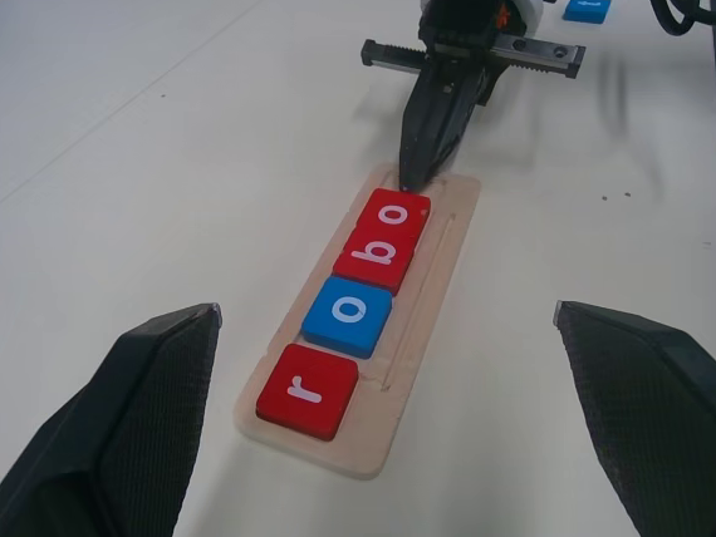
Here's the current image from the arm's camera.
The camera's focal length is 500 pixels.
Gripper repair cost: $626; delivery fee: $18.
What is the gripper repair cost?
The gripper repair cost is $626.
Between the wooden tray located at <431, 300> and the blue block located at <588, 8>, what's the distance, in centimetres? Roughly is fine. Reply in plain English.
approx 32 centimeters
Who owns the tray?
The photo doesn't show who owns the tray, so I can't tell.
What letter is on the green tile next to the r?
The tile next to the r is blue, not green, and it shows an o.
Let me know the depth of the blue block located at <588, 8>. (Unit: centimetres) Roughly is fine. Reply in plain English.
39 centimeters from the camera.
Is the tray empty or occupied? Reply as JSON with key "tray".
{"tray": "occupied"}
